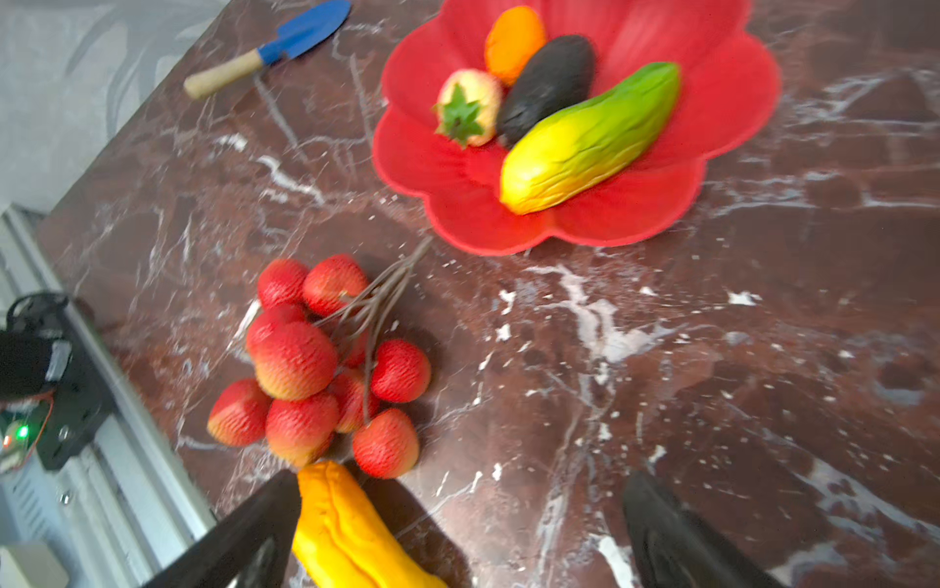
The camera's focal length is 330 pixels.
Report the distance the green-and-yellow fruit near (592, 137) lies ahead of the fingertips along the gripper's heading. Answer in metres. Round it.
Still 0.16 m.
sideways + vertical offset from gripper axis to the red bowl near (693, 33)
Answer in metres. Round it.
To center the red bowl near (693, 33) on the tool axis, the gripper moves 0.16 m to the right and 0.13 m up.
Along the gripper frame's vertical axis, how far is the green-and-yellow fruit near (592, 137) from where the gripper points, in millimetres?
For the arm to point straight at the green-and-yellow fruit near (592, 137), its up/down shift in the gripper's frame is 77 mm up.
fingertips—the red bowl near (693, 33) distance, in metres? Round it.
About 0.30 m from the red bowl near (693, 33).
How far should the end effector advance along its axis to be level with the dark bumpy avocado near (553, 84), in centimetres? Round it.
The dark bumpy avocado near (553, 84) is 20 cm ahead.
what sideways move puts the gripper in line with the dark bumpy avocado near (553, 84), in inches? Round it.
Approximately 3 in to the right.
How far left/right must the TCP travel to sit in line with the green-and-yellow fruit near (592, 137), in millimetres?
My estimate is 87 mm to the right.
